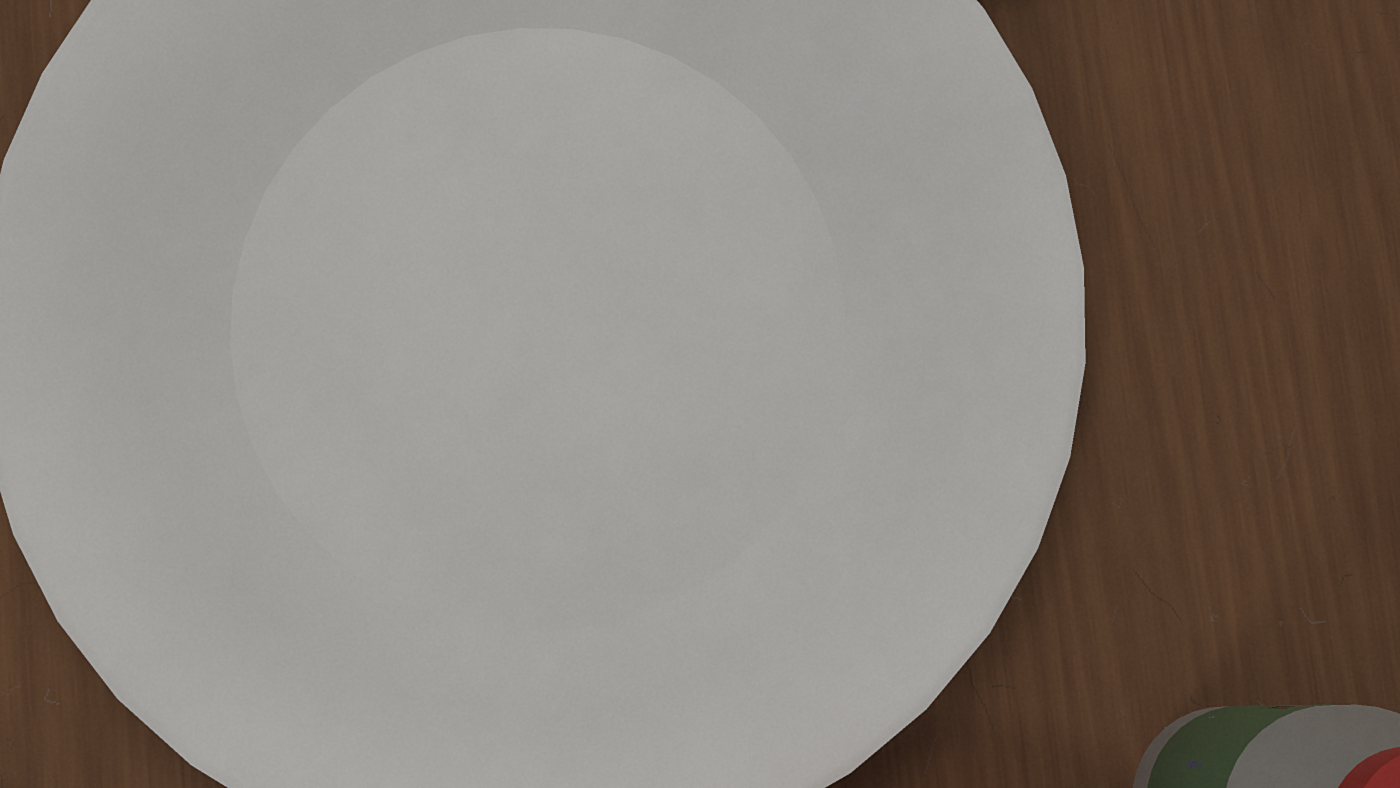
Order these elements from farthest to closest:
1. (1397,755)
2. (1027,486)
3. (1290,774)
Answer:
(1027,486) → (1290,774) → (1397,755)

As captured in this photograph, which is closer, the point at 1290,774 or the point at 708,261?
the point at 1290,774

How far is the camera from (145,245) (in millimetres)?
489

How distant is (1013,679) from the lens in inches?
19.17

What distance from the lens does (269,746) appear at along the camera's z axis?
1.519ft

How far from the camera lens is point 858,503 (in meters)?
0.484

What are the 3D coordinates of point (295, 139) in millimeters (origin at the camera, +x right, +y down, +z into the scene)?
(-97, -61, 500)

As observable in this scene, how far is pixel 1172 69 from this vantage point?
0.510 m

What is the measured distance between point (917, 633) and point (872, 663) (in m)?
0.012

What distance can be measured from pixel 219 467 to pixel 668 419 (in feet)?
0.347

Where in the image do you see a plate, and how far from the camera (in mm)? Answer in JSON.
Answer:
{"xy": [533, 378], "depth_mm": 492}

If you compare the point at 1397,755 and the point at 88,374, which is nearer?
the point at 1397,755

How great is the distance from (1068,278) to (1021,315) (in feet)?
0.045

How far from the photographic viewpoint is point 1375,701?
0.487 metres

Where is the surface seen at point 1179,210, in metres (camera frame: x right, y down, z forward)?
(0.117, -0.045, 0.505)

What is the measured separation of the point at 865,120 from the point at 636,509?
10.8cm

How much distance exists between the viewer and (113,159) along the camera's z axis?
0.487 metres

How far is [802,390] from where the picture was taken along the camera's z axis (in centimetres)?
49.3
